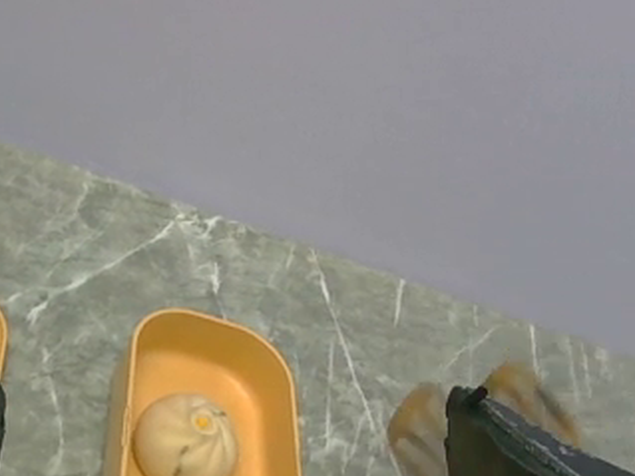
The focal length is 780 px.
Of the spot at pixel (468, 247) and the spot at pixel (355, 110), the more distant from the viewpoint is the spot at pixel (468, 247).
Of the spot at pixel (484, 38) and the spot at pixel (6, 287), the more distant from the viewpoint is the spot at pixel (484, 38).
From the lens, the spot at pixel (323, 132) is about 597 mm away.
